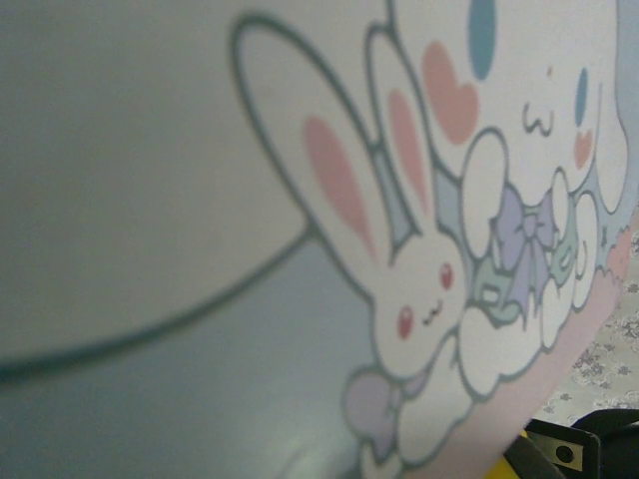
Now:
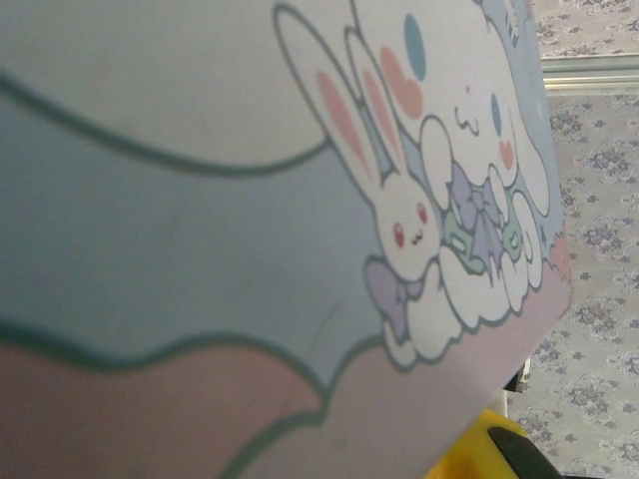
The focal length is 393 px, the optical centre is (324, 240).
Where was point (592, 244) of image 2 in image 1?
out of view
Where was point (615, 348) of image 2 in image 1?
out of view
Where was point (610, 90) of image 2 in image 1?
out of view
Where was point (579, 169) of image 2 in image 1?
out of view
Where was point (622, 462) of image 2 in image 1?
out of view
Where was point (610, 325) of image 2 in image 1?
out of view
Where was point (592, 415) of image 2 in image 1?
out of view
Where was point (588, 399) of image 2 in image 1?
out of view
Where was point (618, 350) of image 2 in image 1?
out of view
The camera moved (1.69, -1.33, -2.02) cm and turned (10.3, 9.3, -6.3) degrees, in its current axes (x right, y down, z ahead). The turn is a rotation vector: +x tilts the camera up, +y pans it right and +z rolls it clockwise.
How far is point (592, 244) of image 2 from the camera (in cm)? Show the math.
Same point in image 1: out of view, so can't triangulate
Depth by eye: about 57.1 cm
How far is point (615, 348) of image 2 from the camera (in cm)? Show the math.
Same point in image 1: out of view, so can't triangulate
Depth by eye: about 54.5 cm
